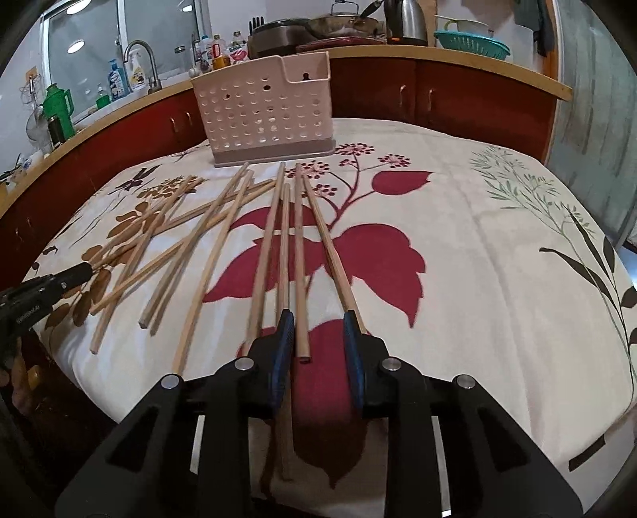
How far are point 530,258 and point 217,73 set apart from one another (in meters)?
0.396

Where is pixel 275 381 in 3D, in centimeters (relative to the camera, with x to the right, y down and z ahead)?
(-1.4, 4.1, 7.3)

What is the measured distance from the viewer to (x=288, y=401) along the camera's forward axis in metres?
0.106

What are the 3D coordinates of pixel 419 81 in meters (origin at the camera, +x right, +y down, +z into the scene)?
(0.266, -0.467, 0.492)

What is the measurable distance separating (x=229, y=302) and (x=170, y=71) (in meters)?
1.672

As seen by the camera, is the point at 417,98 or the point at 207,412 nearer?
the point at 207,412

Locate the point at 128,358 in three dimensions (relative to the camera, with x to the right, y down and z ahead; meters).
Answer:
(-0.134, 0.071, 0.122)

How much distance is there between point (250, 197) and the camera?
0.244 m

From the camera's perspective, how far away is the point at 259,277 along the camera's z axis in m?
0.162

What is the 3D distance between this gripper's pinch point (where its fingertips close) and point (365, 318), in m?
0.027

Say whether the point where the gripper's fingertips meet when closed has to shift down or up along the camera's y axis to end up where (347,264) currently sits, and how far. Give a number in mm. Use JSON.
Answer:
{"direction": "up", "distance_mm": 31}

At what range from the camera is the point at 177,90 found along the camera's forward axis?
2.076 ft

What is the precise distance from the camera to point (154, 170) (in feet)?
1.308

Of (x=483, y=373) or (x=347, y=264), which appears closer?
(x=483, y=373)

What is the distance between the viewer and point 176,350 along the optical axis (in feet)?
0.422

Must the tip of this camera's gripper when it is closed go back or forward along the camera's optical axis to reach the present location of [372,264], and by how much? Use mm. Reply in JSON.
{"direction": "forward", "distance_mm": 36}

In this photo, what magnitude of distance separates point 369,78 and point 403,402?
2.545 feet

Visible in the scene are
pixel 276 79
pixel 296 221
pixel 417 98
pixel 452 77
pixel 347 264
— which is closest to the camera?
pixel 347 264

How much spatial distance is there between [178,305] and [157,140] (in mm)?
854

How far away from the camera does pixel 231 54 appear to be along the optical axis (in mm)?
913

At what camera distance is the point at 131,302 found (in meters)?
0.160

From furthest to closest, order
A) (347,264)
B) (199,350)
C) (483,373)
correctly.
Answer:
(347,264)
(199,350)
(483,373)

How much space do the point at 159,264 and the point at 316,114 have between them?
0.251 m

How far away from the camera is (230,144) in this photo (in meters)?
0.309

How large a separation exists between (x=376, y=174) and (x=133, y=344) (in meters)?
0.284

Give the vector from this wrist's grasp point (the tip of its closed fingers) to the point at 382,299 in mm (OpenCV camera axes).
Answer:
(38, -11, 16)

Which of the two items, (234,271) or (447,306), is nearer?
(447,306)
